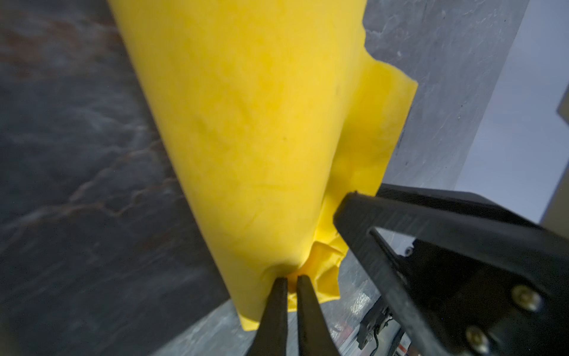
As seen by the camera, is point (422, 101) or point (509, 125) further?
point (509, 125)

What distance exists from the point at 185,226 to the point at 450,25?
0.690 ft

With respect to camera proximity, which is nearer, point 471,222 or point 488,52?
point 471,222

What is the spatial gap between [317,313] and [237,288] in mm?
36

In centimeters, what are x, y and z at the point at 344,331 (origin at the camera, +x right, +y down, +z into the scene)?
(6.8, 17.3, 23.7)

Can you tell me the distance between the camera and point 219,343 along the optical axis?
3.82 inches

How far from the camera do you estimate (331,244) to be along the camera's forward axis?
10.6 centimetres

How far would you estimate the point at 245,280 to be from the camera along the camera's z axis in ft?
0.270

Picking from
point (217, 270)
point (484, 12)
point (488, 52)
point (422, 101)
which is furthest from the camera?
point (488, 52)

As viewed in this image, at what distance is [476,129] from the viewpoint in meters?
0.367

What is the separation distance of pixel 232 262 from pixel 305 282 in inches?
1.20

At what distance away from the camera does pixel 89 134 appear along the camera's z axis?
0.045 m

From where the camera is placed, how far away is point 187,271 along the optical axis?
7.2 cm

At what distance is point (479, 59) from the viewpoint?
224mm

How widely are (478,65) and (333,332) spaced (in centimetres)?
32.4

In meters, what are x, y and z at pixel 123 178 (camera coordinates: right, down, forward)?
(-0.043, 0.001, 0.052)

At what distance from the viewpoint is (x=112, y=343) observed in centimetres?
6.4

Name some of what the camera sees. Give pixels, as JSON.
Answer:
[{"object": "paper napkin", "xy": [261, 138]}]
